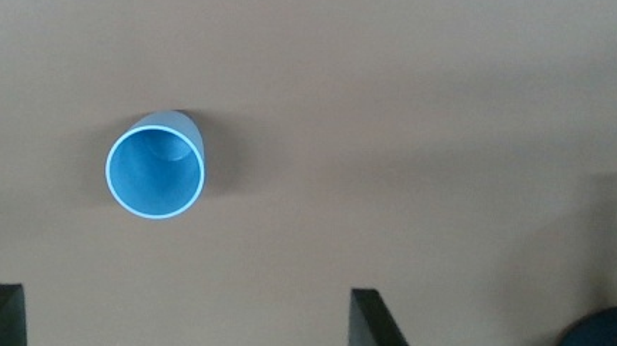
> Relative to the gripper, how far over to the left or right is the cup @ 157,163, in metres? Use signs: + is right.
-0.053
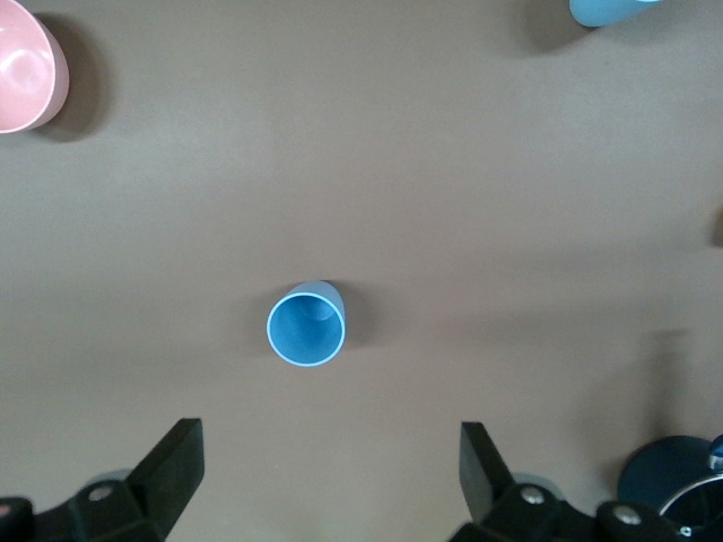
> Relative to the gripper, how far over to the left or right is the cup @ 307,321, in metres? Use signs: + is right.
-0.054
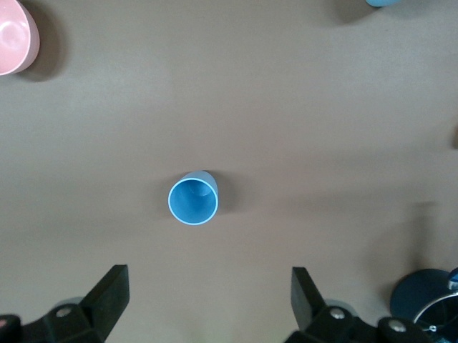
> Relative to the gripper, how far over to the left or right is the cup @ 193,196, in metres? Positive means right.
-0.055
